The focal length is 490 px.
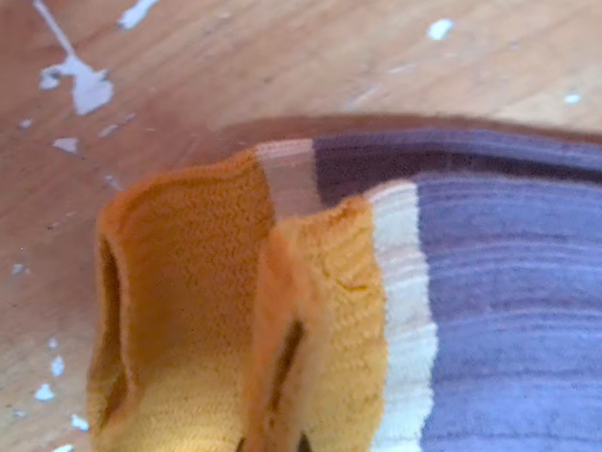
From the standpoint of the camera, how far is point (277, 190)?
109 mm

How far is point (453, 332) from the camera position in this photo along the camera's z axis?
0.11 meters

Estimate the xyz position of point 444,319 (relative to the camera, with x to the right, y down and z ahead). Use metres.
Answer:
(0.030, 0.018, 0.110)

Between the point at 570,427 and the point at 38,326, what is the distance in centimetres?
12.9

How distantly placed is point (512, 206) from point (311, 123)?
0.153 feet

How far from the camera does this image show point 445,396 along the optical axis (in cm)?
11.4

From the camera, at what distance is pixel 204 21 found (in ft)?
0.35

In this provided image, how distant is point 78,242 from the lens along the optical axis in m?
0.12

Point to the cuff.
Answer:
[174,337]

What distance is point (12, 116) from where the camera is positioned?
11.2cm

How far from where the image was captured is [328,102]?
0.371 feet

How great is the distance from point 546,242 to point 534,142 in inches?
0.82

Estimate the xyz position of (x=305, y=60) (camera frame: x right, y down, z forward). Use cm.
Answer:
(0.1, -3.6, 11.1)

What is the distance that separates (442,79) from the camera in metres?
0.11
